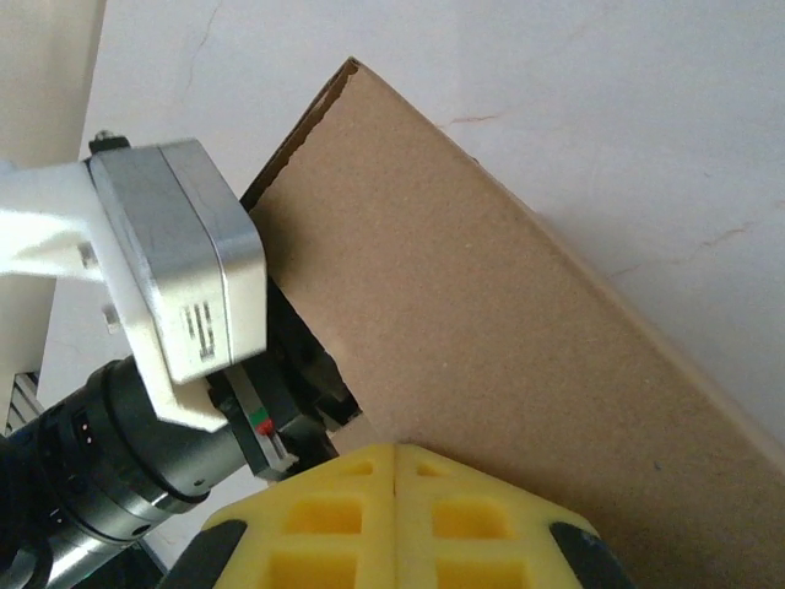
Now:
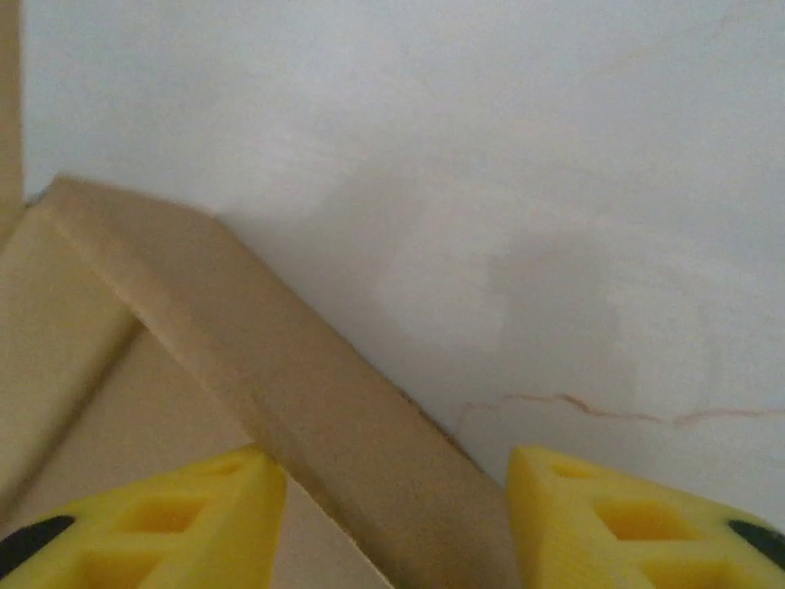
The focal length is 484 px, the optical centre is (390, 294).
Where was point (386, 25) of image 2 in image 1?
out of view
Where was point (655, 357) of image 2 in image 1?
out of view
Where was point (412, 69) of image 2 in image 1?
out of view
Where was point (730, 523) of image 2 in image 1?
on the gripper
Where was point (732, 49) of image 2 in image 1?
out of view
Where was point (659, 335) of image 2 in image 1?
out of view
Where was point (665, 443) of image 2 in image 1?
out of view
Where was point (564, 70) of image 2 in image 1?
out of view
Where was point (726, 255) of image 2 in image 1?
out of view
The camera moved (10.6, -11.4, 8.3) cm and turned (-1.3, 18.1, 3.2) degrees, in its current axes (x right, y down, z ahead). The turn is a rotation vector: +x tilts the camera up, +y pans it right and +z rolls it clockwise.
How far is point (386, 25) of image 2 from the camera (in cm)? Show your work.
Match in image 1: out of view, so can't triangulate
Depth ≈ 12.7 cm
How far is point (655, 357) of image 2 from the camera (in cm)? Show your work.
Match in image 1: out of view, so can't triangulate
Depth ≈ 11.1 cm
